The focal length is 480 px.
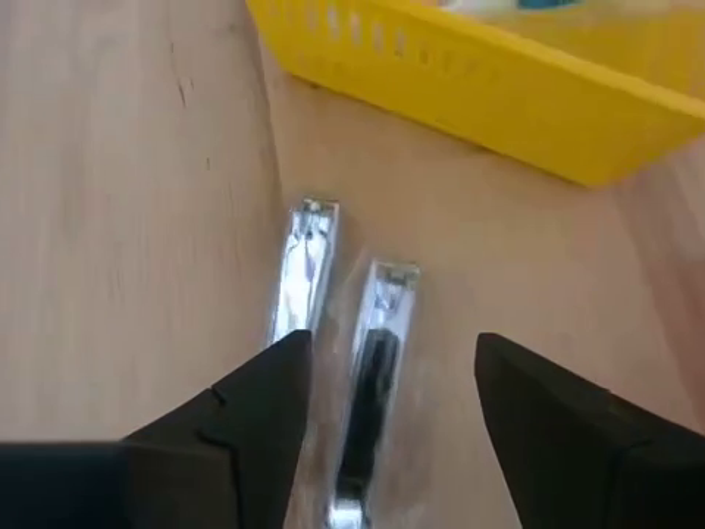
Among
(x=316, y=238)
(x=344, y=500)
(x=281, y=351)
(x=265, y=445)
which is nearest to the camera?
(x=265, y=445)

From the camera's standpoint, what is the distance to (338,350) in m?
0.147

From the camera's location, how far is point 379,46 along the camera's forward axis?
139 millimetres

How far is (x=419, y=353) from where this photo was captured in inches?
5.78

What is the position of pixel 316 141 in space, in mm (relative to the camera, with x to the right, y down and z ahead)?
(-13, -44, 173)

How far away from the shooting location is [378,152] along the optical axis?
172 millimetres

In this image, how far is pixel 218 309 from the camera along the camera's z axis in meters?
0.151

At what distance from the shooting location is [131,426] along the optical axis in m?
0.139

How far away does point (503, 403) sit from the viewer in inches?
3.49

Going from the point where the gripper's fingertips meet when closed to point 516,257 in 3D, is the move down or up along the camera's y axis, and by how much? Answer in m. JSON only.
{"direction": "up", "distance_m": 0.021}

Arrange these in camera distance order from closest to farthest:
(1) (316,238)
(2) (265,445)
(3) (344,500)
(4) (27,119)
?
(2) (265,445)
(3) (344,500)
(1) (316,238)
(4) (27,119)

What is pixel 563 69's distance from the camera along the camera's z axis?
0.115 metres

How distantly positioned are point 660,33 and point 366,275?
0.118 metres

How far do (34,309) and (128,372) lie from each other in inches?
1.51

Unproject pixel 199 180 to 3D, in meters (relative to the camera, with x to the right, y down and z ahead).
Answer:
(-0.054, -0.030, 0.168)

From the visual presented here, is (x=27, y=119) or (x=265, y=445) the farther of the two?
(x=27, y=119)

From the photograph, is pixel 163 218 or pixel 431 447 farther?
pixel 163 218

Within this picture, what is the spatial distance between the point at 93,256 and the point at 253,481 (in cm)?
12.1

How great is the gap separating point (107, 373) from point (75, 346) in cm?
1.4

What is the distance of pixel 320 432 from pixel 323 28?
0.393 feet

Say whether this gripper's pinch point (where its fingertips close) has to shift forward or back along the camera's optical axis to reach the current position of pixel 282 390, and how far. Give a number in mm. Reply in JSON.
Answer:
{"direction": "back", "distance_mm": 30}

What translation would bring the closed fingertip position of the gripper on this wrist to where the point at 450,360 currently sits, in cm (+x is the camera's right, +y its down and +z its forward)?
(1.8, 1.0, 3.7)

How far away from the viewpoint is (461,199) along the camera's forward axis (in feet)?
0.541

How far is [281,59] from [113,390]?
123mm

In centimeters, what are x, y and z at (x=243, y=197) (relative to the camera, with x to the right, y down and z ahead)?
(-3.8, -2.3, 16.5)

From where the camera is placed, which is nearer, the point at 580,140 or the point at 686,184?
the point at 580,140

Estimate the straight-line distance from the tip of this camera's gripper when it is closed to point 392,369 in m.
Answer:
0.035
